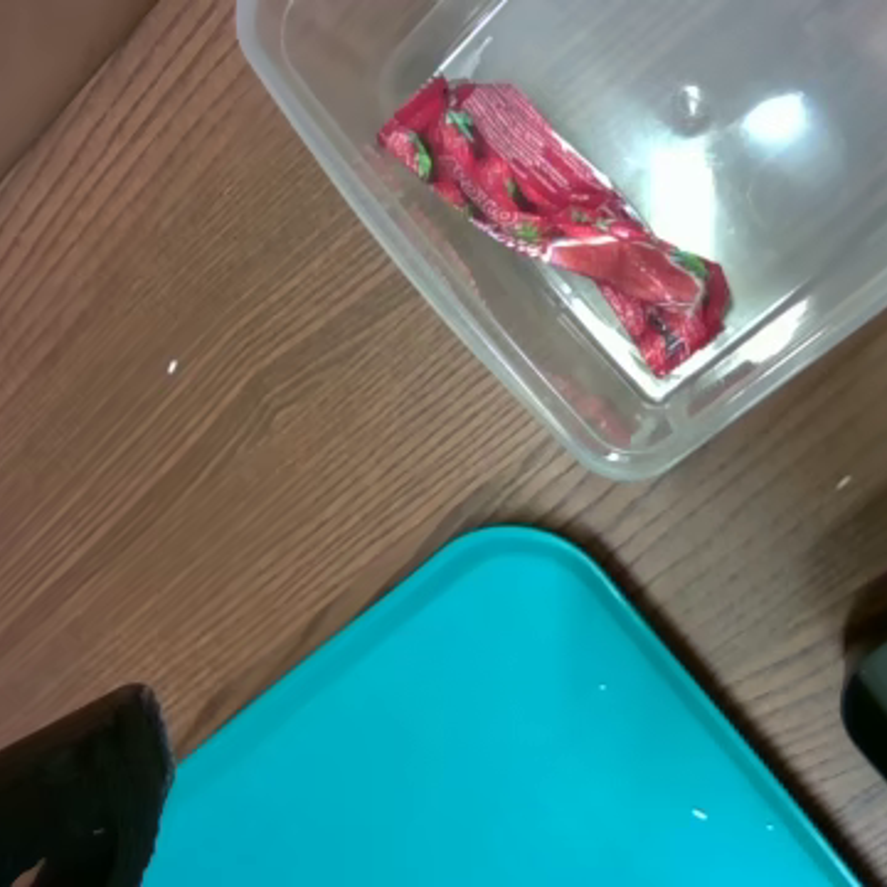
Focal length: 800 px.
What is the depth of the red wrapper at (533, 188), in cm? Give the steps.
Physical size: about 13.4 cm
Edge pixels: (415, 91), (714, 336)
Size in pixels = sqrt((714 - 415)^2 + (336 - 91)^2) = 387 px
Distance from the camera = focal length * physical size / size in pixels = 800 * 13.4 / 387 = 27.7 cm
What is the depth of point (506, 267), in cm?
32.3
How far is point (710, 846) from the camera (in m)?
0.34
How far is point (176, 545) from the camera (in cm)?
38.1
